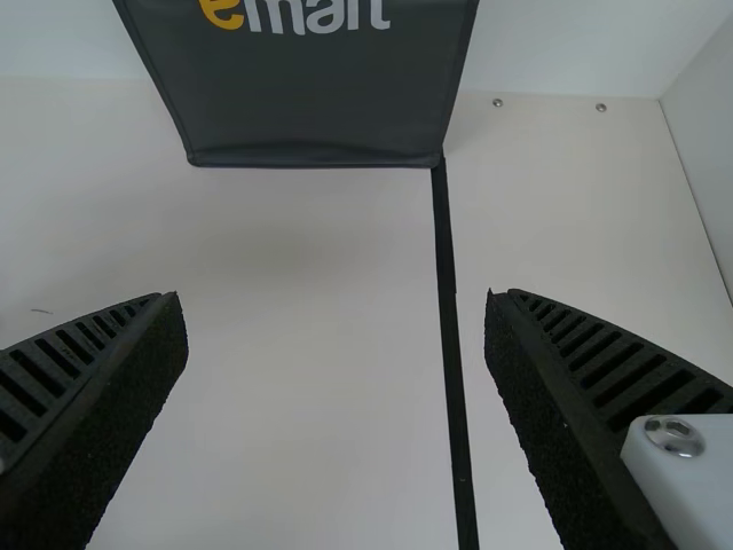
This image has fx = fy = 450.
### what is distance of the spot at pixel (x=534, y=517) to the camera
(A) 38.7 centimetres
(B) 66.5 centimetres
(A) 38.7 centimetres

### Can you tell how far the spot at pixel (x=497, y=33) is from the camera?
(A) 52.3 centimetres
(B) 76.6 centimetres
(A) 52.3 centimetres

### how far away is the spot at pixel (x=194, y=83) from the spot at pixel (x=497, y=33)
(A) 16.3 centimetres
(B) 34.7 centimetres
(B) 34.7 centimetres

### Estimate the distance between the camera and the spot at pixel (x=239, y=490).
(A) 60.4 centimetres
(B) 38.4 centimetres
(B) 38.4 centimetres

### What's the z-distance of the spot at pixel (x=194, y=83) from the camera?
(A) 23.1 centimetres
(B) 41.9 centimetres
(B) 41.9 centimetres

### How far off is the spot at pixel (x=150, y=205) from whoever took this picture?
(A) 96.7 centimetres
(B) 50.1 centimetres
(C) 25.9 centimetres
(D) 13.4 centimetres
(B) 50.1 centimetres

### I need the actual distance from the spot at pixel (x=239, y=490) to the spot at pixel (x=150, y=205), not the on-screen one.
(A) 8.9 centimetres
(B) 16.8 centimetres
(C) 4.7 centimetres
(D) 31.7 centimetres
(D) 31.7 centimetres

